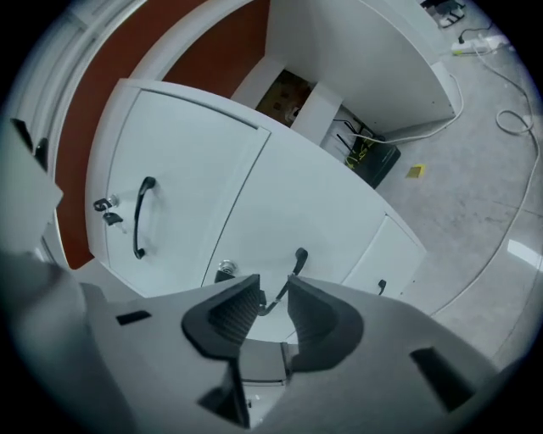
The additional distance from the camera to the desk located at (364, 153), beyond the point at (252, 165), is 42.7 cm.
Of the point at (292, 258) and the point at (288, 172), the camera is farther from the point at (292, 258).
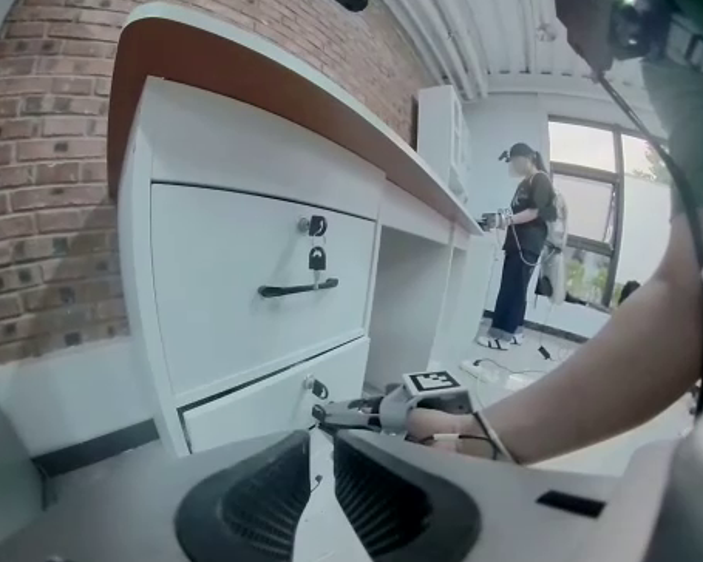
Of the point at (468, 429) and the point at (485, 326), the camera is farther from the point at (485, 326).
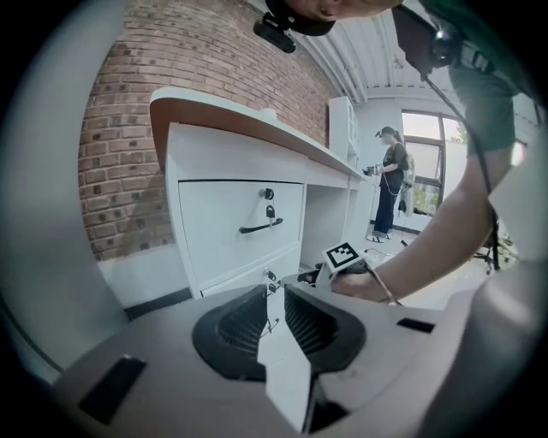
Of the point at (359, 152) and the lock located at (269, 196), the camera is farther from the point at (359, 152).
